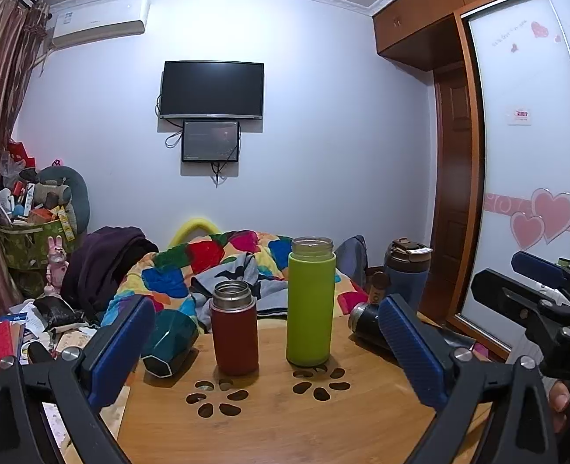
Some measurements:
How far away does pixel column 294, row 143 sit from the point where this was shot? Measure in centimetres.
196.7 centimetres
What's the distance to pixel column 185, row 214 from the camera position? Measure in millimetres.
1862 millimetres
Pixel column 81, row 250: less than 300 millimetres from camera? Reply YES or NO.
NO
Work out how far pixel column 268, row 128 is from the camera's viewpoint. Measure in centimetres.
188.9 centimetres
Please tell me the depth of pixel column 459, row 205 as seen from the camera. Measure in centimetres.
208.6 centimetres
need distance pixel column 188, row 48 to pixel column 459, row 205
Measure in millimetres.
2637 millimetres
